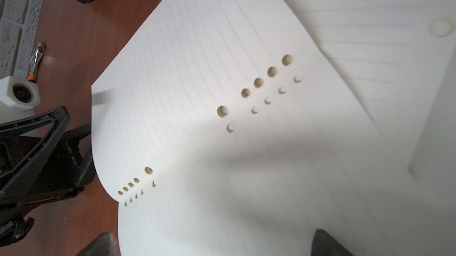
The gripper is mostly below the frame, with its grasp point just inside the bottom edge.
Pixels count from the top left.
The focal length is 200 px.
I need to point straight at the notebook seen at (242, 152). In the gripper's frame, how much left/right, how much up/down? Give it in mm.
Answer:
You'd move 16 mm right and 23 mm up.
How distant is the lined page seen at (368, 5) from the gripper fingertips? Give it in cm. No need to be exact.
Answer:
roughly 13 cm
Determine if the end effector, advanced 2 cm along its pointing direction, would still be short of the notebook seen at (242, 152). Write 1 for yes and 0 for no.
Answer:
1
